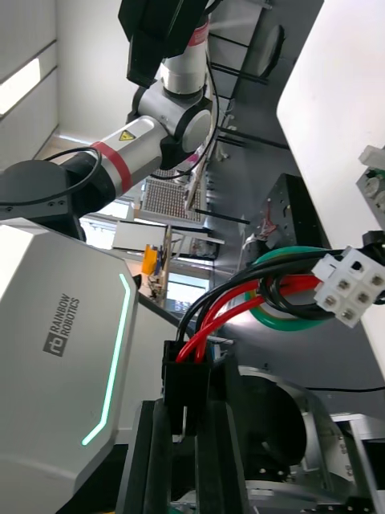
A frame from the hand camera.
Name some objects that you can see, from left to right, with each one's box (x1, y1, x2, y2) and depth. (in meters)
- yellow plastic object: [142, 245, 157, 275]; 3.625 m
- black box: [261, 173, 329, 249]; 1.928 m

